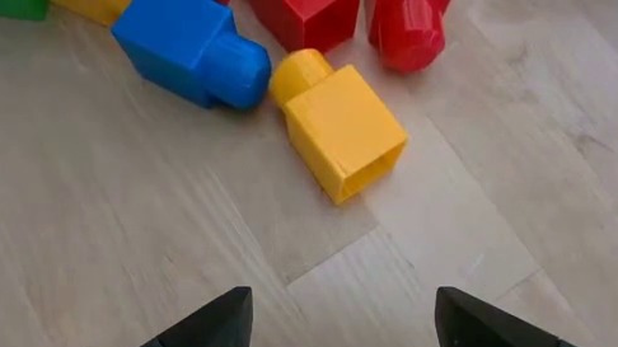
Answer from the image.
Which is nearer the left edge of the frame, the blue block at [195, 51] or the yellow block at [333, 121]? the blue block
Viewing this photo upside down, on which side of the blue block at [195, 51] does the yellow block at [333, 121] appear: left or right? left
